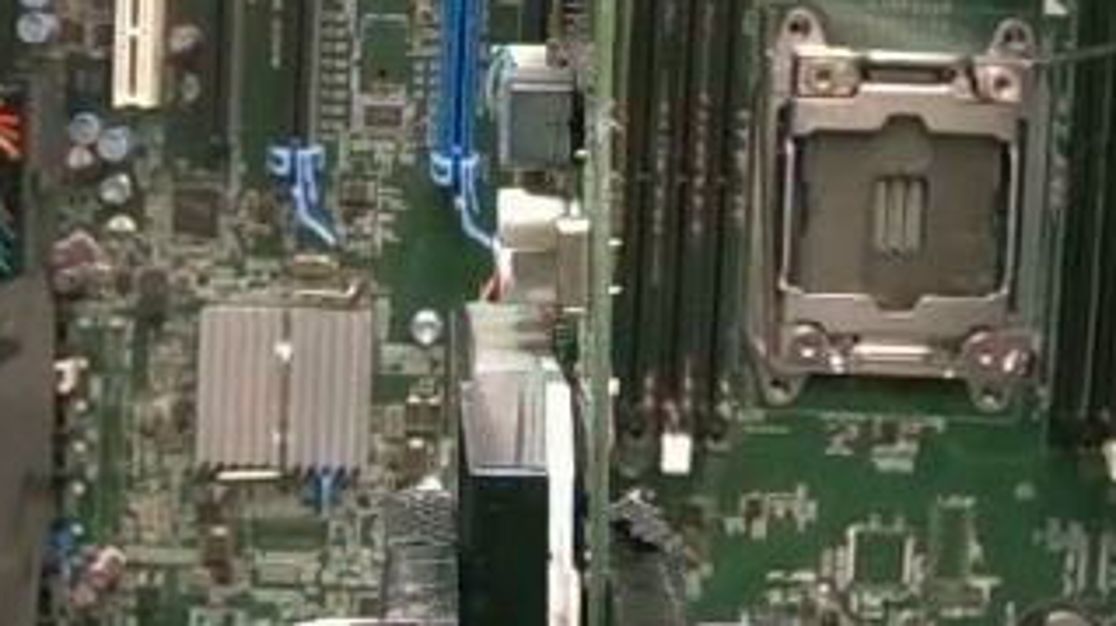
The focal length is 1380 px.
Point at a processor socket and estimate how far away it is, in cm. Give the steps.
Pixel: (900, 169)
Opposite edges: (892, 376), (903, 54)
Span in the image = √((903 - 892)² + (376 - 54)²) = 322 px
Real span ≈ 8.3 cm
Distance from the camera = focal length · real span / span in the image = 1380 · 8.3 / 322 = 35.6 cm
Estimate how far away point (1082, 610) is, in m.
0.364
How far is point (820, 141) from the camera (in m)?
0.355
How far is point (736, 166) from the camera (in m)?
0.356
